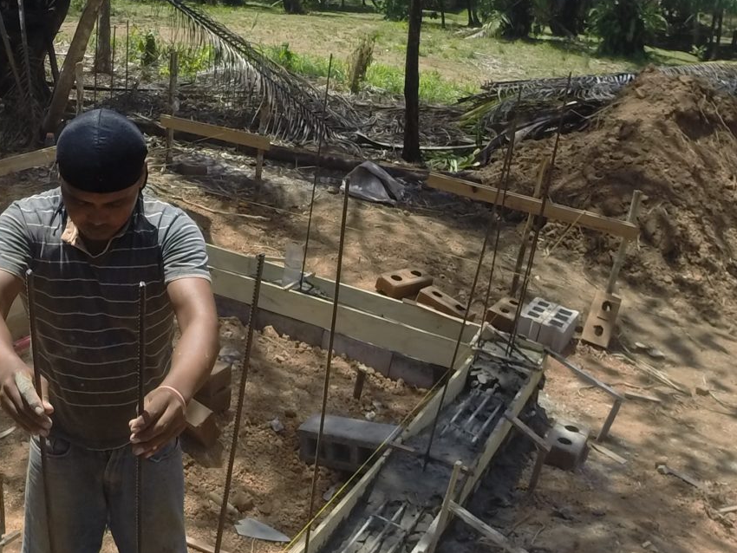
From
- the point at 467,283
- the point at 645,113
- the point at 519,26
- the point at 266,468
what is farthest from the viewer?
the point at 519,26

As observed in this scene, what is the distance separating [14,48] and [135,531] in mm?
8438

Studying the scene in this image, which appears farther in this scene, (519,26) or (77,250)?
(519,26)

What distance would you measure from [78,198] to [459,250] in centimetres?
607

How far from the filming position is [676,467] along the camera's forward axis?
5720 mm

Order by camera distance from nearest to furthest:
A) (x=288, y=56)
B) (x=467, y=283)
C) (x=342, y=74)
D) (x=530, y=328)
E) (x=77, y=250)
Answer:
(x=77, y=250)
(x=530, y=328)
(x=467, y=283)
(x=288, y=56)
(x=342, y=74)

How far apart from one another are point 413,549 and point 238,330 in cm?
247

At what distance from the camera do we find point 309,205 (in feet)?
27.7

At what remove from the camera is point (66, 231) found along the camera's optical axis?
8.21ft

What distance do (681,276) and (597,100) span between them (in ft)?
8.74

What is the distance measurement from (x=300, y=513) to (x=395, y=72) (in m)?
13.3

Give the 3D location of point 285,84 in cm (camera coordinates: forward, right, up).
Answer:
(932, -80, 178)

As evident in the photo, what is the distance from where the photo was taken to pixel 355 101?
12507 mm

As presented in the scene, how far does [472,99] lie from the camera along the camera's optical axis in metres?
12.0

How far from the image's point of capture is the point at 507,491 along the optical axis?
5079 millimetres

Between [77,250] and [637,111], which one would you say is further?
[637,111]

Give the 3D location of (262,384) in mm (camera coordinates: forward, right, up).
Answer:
(5732, -627, -628)

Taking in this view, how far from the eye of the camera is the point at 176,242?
2577 mm

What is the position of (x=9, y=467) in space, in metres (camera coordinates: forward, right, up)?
(4.56, -1.72, -0.92)

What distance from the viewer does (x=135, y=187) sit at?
2.38 metres

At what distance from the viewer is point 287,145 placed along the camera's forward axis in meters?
9.28

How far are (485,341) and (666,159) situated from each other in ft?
12.6

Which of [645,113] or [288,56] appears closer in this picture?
[645,113]
